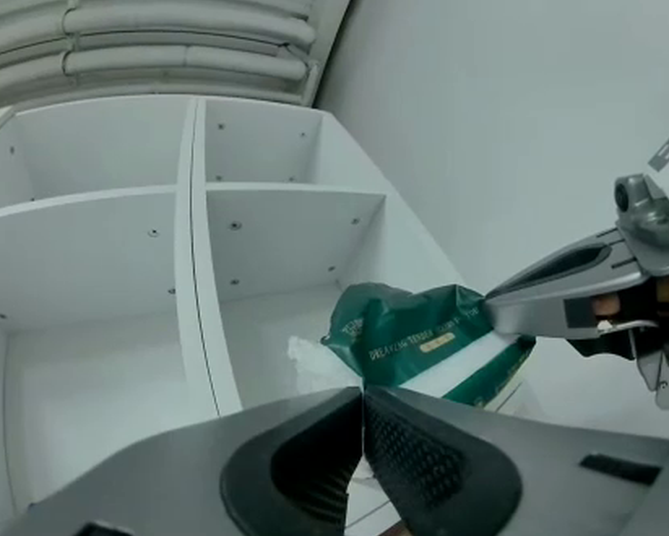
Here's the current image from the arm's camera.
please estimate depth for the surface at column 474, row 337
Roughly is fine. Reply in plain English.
Somewhere near 147 mm.
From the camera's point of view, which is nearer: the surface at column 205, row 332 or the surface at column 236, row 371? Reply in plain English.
The surface at column 205, row 332, I think.
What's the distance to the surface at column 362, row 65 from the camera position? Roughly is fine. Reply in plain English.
Roughly 864 mm from the viewpoint.
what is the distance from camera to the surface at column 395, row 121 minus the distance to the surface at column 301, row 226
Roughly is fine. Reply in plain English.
Roughly 405 mm.
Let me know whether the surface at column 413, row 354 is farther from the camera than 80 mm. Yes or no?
Yes.
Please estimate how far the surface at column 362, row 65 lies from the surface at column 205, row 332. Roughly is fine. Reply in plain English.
It's about 1159 mm.
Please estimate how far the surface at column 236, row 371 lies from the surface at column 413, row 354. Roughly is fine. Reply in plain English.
Just about 327 mm.
